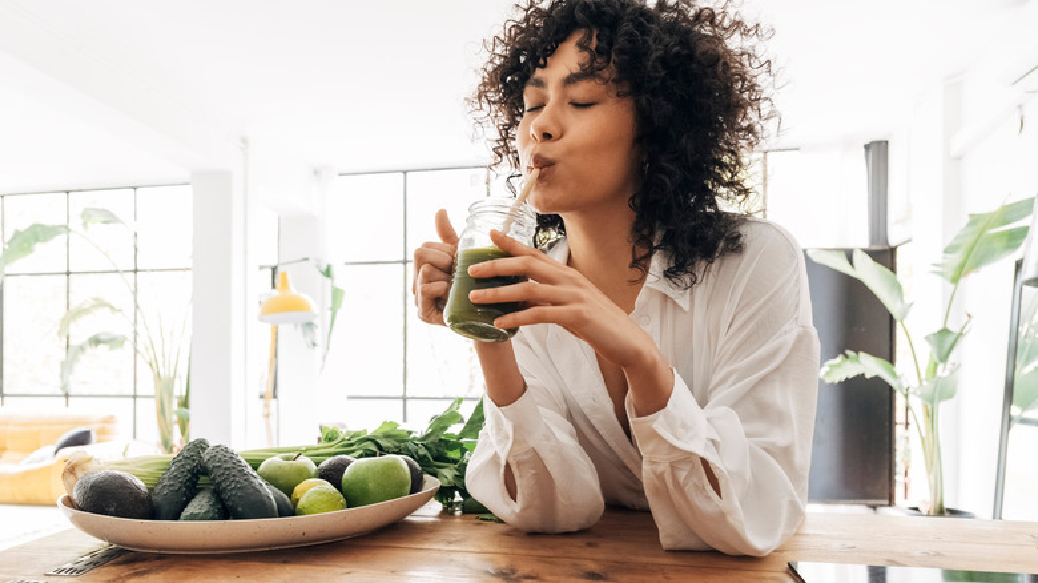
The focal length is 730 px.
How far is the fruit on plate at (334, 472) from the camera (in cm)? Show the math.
Edge pixels: (350, 456), (334, 487)
Real span ≈ 5.3 cm
Apparent span = √((350 - 334)² + (487 - 456)²) = 35 px
Distance = focal length · real span / apparent span = 730 · 5.3 / 35 = 110.5 cm
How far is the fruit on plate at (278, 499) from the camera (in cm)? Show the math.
Edge pixels: (265, 480), (281, 517)
Real span ≈ 5.4 cm
Apparent span = √((281 - 265)² + (517 - 480)²) = 40 px
Distance = focal length · real span / apparent span = 730 · 5.4 / 40 = 98.6 cm
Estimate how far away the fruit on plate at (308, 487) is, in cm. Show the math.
Edge pixels: (290, 499), (326, 480)
Real span ≈ 5.7 cm
Apparent span = √((326 - 290)² + (499 - 480)²) = 41 px
Distance = focal length · real span / apparent span = 730 · 5.7 / 41 = 101.5 cm
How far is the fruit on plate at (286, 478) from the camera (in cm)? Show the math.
Edge pixels: (270, 484), (307, 456)
Real span ≈ 6.6 cm
Apparent span = √((307 - 270)² + (484 - 456)²) = 46 px
Distance = focal length · real span / apparent span = 730 · 6.6 / 46 = 104.7 cm
